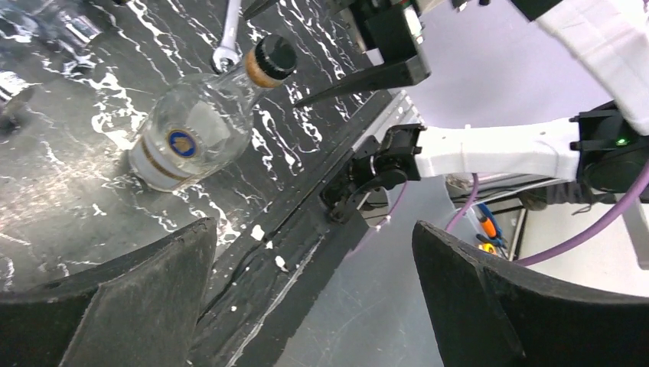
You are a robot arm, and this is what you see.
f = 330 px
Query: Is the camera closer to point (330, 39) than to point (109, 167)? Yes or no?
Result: no
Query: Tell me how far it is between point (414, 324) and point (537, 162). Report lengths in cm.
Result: approx. 40 centimeters
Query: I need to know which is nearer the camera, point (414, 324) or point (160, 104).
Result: point (160, 104)
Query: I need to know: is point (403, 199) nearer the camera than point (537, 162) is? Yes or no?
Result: no
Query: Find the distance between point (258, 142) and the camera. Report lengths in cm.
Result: approx. 50 centimeters
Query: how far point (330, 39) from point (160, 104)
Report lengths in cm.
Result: approx. 46 centimeters
